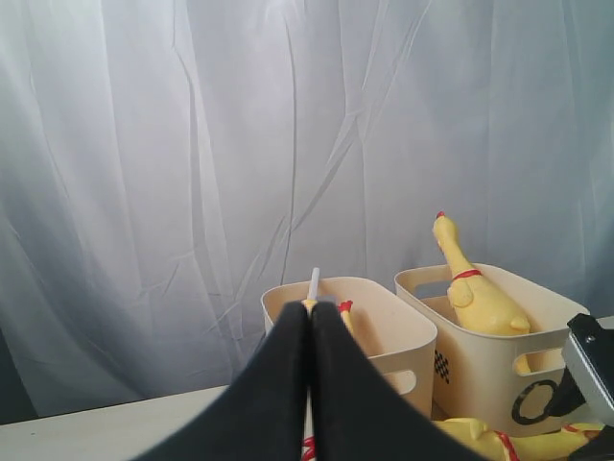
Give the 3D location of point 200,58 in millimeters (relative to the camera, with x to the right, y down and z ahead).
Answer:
(-165, -235, 742)

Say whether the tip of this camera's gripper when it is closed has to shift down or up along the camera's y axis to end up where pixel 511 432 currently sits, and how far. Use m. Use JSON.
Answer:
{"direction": "down", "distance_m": 0.221}

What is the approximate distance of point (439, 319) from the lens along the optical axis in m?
0.580

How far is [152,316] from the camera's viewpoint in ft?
2.727

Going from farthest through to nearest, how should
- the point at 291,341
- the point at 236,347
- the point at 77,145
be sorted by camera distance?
the point at 236,347, the point at 77,145, the point at 291,341

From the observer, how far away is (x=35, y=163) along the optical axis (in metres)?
0.743

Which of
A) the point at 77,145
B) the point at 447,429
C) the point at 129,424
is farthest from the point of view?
the point at 77,145

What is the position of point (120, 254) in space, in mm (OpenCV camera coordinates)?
(-310, 78, 795)

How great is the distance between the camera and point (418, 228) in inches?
34.77

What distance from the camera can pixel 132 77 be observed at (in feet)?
2.400

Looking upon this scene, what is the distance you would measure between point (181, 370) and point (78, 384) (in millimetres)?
207

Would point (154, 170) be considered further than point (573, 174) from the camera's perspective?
No

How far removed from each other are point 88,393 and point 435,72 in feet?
2.848

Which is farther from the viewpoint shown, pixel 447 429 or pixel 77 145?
pixel 77 145

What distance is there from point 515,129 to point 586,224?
260 mm

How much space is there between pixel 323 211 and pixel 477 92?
344 millimetres

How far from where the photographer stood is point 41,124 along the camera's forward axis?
0.729 m

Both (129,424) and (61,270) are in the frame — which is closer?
(129,424)

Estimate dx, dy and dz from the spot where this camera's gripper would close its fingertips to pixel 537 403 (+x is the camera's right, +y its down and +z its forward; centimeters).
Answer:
(25.8, 18.7, 41.5)

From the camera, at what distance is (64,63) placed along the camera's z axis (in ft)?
2.337

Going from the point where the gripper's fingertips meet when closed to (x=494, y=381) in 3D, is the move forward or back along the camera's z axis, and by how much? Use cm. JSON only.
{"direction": "forward", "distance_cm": 40.4}

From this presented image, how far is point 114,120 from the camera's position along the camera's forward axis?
742 millimetres

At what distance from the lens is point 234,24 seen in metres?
0.740

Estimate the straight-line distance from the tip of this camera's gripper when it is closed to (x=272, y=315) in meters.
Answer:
0.543

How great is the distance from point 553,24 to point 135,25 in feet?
2.297

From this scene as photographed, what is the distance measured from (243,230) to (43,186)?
1.051 ft

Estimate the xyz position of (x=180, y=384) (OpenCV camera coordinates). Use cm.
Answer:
(-23.0, 32.3, 87.5)
